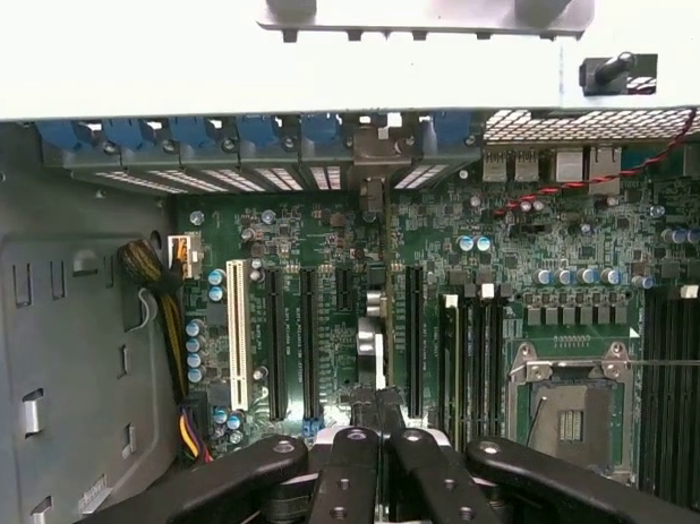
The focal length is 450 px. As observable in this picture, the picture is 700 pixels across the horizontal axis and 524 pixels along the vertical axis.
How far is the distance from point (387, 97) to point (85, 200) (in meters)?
0.13

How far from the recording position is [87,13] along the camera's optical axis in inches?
10.69

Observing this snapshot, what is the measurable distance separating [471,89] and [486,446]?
8.5 centimetres

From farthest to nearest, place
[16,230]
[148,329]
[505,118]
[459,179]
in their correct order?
[459,179]
[148,329]
[505,118]
[16,230]

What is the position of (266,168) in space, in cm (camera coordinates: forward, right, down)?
(16.4, -3.1, -3.5)

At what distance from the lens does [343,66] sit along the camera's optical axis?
4.29 inches

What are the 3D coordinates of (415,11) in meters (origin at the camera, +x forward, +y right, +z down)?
(0.270, 0.040, -0.152)

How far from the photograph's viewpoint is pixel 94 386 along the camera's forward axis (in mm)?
181

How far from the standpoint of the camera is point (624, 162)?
9.88 inches

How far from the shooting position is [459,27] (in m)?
0.27

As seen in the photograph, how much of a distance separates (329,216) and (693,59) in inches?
7.06

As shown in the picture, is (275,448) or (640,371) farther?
(640,371)

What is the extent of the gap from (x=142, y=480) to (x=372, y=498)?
0.19 metres

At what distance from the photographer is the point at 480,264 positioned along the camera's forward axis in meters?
0.26

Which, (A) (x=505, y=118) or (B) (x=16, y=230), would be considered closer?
(B) (x=16, y=230)

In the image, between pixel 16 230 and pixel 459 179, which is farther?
pixel 459 179

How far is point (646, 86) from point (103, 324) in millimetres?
208

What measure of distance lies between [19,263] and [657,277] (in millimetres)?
313

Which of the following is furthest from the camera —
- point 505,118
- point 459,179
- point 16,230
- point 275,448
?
point 459,179

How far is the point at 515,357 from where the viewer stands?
26.5 cm

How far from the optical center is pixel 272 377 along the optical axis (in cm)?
26.0

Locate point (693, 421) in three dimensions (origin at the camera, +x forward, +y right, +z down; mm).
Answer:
(267, 209, 97)

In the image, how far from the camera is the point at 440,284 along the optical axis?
0.860 ft
